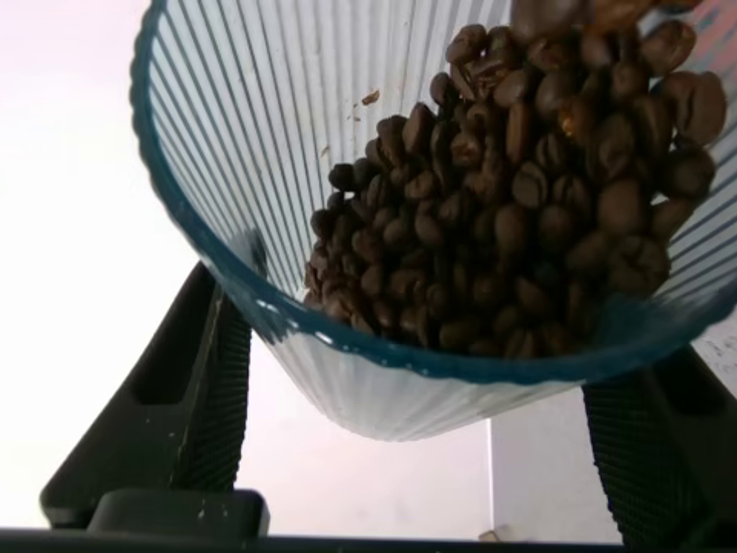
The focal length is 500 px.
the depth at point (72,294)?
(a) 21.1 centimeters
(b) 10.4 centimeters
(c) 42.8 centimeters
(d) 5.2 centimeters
(c)
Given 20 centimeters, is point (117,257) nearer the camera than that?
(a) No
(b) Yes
(a)
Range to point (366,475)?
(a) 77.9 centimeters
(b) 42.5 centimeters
(a)
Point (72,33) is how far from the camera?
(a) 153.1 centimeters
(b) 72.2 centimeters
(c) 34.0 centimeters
(c)
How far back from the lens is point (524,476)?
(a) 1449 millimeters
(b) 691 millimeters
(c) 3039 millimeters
(b)
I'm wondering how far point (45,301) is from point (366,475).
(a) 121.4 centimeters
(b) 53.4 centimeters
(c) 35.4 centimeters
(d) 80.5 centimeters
(b)
